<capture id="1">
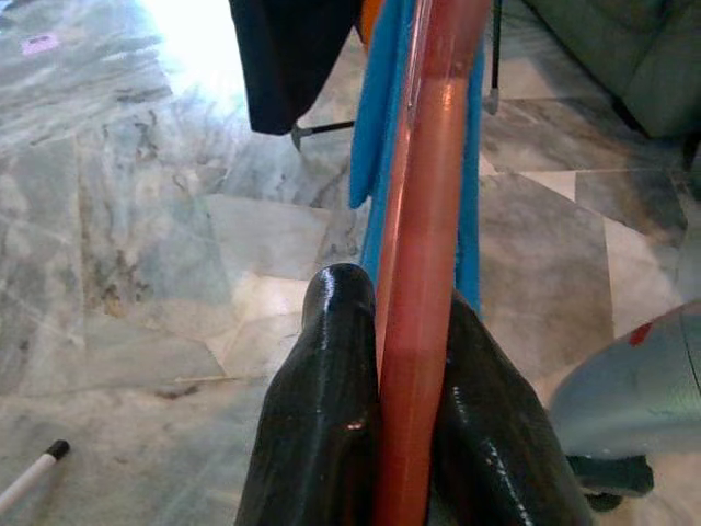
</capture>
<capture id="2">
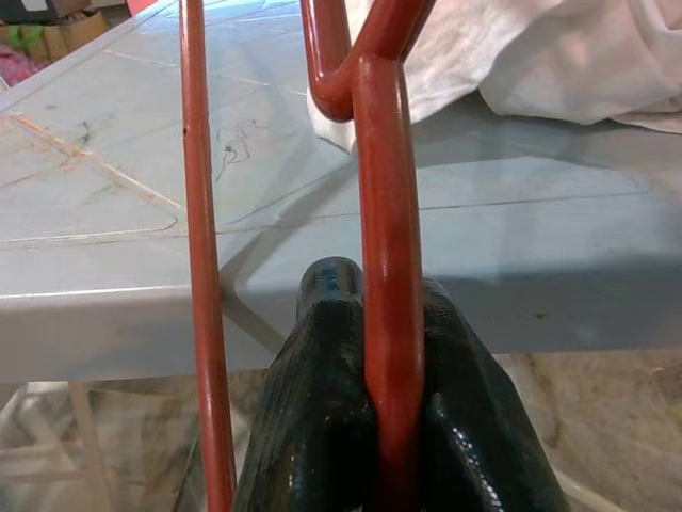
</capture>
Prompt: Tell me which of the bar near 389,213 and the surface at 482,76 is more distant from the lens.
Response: The surface at 482,76

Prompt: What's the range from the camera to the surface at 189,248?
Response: 126 mm

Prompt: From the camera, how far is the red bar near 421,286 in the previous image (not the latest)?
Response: 60 mm

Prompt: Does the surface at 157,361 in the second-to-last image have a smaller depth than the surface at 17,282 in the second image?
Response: Nope

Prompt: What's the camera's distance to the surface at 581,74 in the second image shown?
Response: 139 mm

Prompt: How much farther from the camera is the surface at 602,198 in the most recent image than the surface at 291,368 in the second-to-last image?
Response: 62 mm

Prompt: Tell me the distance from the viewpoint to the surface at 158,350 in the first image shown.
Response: 886 mm

